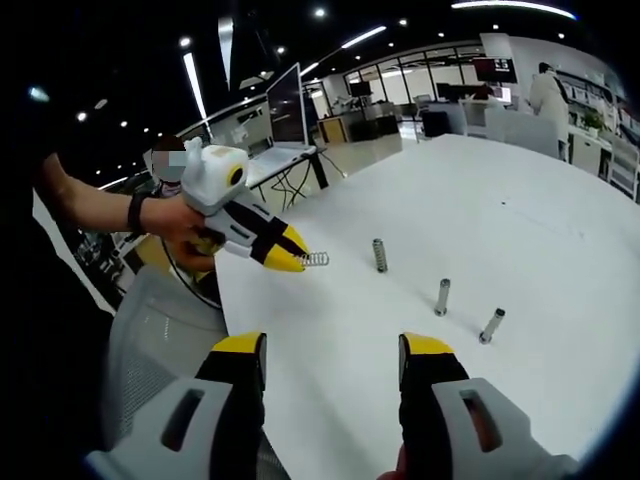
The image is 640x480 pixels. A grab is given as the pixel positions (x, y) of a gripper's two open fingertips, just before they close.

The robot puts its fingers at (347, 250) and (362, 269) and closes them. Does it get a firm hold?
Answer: No

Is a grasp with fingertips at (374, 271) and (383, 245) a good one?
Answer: Yes

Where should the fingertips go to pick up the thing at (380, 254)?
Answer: [[368, 257], [392, 257]]

